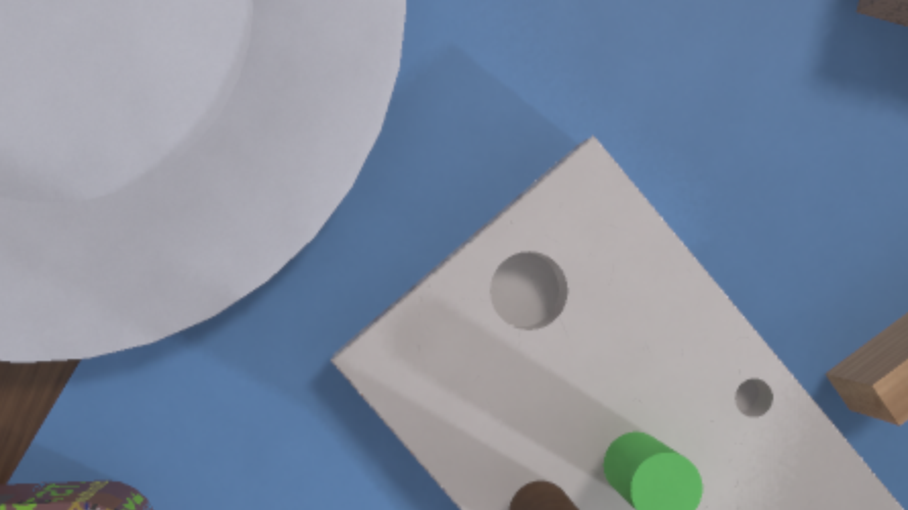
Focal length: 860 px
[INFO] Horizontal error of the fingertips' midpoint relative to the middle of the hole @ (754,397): 8 centimetres
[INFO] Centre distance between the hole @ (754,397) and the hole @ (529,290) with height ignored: 7 centimetres
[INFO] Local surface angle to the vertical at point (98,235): 67 deg
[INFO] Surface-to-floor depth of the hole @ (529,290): 1 centimetre
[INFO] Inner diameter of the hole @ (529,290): 2 centimetres
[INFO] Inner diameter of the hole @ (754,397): 1 centimetre
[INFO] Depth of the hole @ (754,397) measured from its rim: 1 centimetre
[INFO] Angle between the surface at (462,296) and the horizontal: 0 deg
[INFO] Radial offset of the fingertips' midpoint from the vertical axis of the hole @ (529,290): 5 centimetres
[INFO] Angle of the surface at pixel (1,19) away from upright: 90 deg
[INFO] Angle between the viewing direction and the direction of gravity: 5 deg
